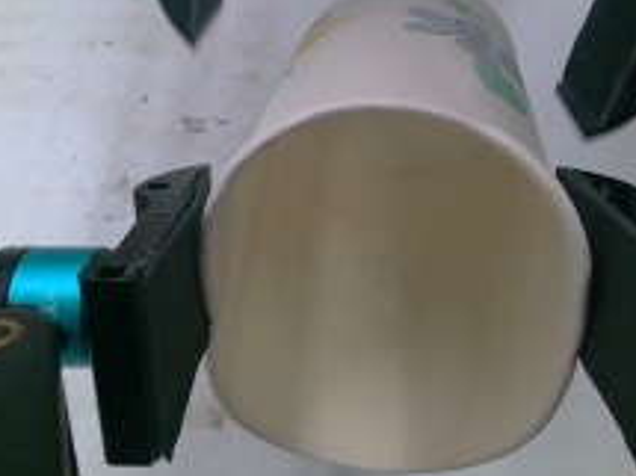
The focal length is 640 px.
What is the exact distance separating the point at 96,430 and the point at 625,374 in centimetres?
17.2

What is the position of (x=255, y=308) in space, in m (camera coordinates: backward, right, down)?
(-0.099, -0.009, 0.011)

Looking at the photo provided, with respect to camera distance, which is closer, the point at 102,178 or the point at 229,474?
the point at 229,474

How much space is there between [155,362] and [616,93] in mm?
91

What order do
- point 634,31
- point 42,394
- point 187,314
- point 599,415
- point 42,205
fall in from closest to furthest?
point 42,394, point 187,314, point 634,31, point 599,415, point 42,205

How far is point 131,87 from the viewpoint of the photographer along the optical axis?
0.754ft

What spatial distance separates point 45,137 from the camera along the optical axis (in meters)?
0.23

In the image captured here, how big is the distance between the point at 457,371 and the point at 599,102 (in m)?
0.06

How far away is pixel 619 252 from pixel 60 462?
0.07 metres

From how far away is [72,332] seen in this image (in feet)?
0.26

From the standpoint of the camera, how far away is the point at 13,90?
0.23 metres

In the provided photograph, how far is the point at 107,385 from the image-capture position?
0.08 meters

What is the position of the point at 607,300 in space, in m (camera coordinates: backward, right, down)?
(-0.083, 0.037, 0.008)

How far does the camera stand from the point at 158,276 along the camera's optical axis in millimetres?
79

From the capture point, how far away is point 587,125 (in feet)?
0.40

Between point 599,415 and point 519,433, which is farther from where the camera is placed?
point 599,415

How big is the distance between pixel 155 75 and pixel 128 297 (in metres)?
0.17

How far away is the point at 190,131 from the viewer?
22.5 cm

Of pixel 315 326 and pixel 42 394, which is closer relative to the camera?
pixel 42 394

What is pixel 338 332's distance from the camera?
10.2 centimetres

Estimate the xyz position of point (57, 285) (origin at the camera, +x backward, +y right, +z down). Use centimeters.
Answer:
(-8.2, -3.3, 0.6)

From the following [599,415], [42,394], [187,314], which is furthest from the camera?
[599,415]

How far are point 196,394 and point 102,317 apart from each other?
136 millimetres
